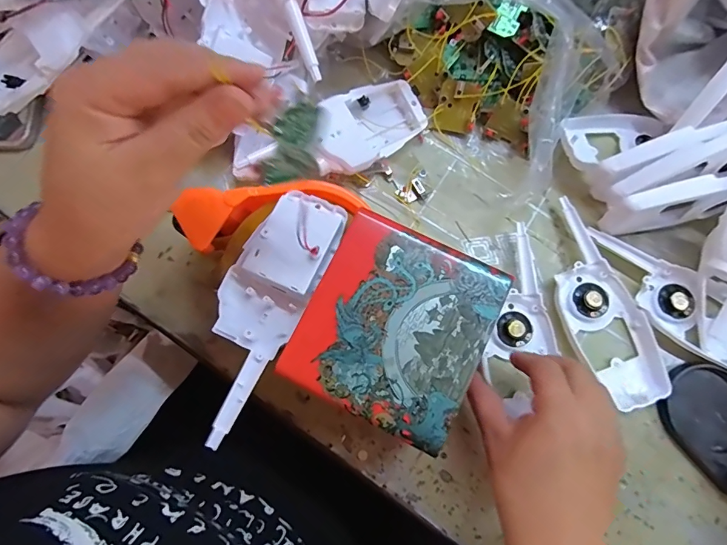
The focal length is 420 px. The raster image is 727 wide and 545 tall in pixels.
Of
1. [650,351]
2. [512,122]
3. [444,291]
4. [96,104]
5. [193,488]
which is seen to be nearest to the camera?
[96,104]

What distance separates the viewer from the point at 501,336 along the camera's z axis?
13.45 inches

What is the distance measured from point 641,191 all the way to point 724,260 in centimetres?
7.6

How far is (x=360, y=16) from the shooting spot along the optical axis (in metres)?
0.326

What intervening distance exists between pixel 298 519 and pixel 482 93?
405 millimetres

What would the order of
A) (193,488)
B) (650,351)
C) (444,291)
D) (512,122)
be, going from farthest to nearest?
(512,122) → (650,351) → (193,488) → (444,291)

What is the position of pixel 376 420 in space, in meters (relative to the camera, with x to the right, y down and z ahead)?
(0.007, 0.085, 0.245)

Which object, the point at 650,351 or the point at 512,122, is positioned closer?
the point at 650,351

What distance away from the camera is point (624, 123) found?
377mm

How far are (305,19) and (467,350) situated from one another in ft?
0.873

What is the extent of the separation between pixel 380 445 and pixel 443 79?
12.44 inches

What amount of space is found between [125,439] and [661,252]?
501mm

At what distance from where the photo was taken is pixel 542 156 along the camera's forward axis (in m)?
0.326

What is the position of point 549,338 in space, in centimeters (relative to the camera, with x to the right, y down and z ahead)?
(14.6, 5.2, 33.8)

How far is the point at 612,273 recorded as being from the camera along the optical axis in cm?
35.1

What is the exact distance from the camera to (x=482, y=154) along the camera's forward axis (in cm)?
38.0

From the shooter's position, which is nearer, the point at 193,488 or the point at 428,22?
the point at 193,488

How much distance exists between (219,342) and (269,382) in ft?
0.177

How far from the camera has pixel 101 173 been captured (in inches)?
6.86

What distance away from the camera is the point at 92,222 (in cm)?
18.6

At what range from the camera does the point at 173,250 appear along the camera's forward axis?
0.356 metres

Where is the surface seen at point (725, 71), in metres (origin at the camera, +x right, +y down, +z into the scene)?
(0.253, -0.141, 0.300)

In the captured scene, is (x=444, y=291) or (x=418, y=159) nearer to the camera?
(x=444, y=291)
